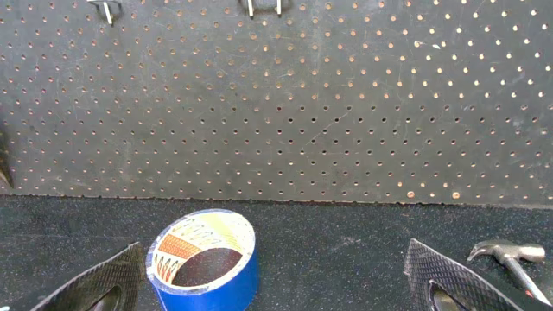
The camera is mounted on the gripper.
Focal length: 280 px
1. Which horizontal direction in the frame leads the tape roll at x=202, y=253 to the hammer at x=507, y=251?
Right
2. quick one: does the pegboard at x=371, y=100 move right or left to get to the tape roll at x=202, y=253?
Left
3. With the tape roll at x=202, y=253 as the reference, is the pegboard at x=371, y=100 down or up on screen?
Up
